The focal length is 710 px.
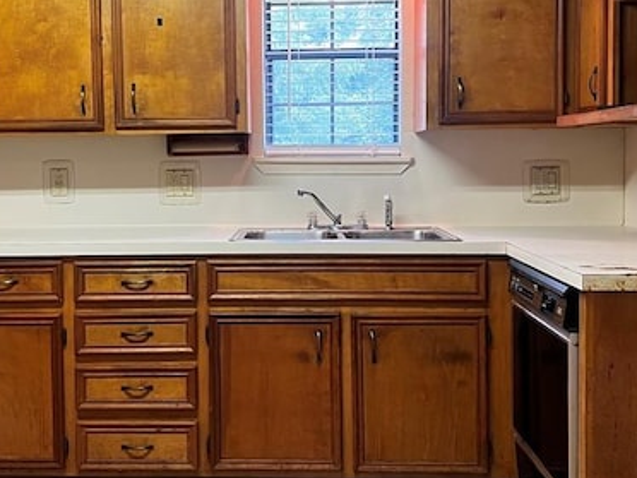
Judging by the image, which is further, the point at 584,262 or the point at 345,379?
the point at 345,379

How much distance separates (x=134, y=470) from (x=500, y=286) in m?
1.41

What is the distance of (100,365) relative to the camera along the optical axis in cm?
248

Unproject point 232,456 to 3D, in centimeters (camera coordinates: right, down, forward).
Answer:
(-30, 75, 252)

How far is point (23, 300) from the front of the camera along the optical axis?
7.99 ft

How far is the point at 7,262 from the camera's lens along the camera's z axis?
242 cm

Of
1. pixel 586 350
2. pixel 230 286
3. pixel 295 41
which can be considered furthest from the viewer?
pixel 295 41

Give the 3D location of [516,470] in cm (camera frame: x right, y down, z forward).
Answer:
(66, 77, 254)

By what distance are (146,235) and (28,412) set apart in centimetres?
74

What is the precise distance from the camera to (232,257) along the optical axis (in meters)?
2.45

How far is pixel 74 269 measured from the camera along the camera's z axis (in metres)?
2.43

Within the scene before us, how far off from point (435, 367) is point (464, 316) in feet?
0.66

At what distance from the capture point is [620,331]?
75.6 inches

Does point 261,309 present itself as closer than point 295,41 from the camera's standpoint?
Yes

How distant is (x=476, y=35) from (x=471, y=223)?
2.60 feet

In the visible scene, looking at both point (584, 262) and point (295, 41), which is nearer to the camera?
point (584, 262)

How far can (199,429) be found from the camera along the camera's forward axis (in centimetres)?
250

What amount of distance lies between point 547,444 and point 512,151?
1260mm

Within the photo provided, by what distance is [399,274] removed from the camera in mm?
2472

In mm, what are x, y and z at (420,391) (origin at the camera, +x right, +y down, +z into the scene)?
(342, 516, 2518)

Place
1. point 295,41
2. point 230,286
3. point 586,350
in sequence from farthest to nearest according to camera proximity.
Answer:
point 295,41 > point 230,286 > point 586,350

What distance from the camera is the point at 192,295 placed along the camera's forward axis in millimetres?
2462

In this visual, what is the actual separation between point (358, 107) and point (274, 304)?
3.33 ft
